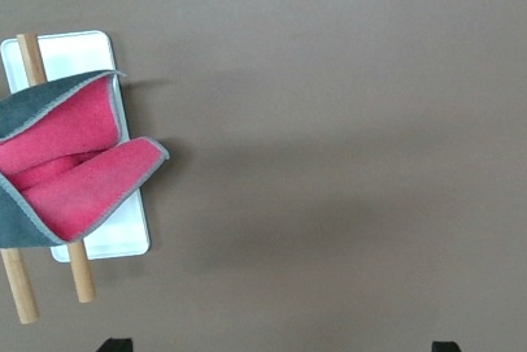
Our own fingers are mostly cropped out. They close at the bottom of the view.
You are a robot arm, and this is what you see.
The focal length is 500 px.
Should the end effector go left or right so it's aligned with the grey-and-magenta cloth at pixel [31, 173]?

left

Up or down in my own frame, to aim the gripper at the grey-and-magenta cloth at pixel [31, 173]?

up

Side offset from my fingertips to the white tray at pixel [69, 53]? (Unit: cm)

left: 23.5 cm

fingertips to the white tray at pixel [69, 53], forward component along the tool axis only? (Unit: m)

0.343 m

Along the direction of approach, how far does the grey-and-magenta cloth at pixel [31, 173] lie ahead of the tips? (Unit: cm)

24.1 cm

